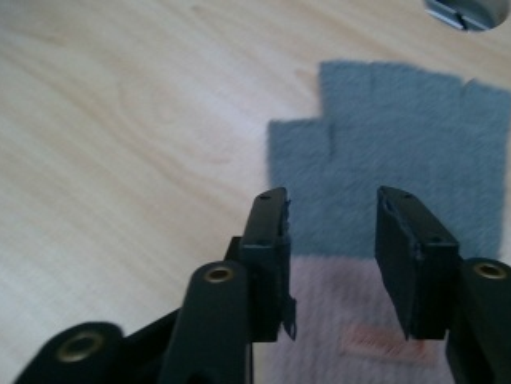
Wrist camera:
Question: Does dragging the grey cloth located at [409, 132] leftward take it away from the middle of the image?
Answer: No.

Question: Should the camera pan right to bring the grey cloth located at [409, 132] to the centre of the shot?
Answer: Yes.

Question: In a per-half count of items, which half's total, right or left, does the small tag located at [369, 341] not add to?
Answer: Left.

